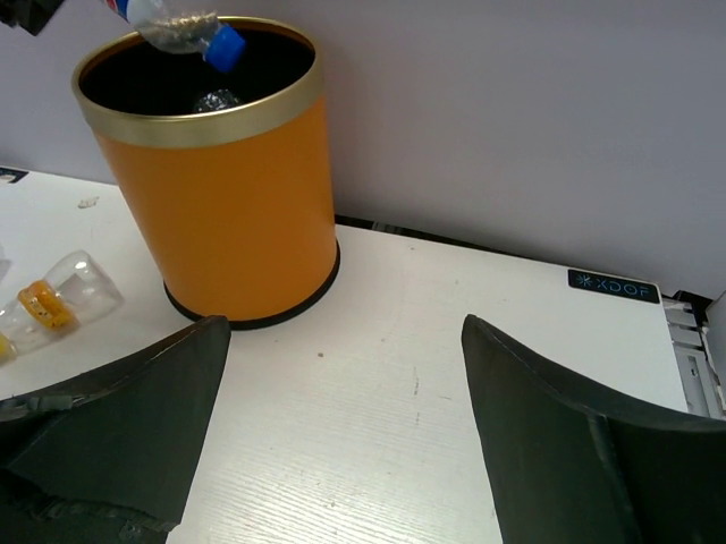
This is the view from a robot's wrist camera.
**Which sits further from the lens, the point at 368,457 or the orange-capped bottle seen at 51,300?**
the orange-capped bottle seen at 51,300

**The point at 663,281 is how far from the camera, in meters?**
0.572 meters

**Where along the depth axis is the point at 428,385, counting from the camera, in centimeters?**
47.2 centimeters

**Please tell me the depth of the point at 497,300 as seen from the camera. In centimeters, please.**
55.1 centimeters

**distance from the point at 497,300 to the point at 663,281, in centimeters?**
22.6 centimeters

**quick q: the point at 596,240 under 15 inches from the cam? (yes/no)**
no

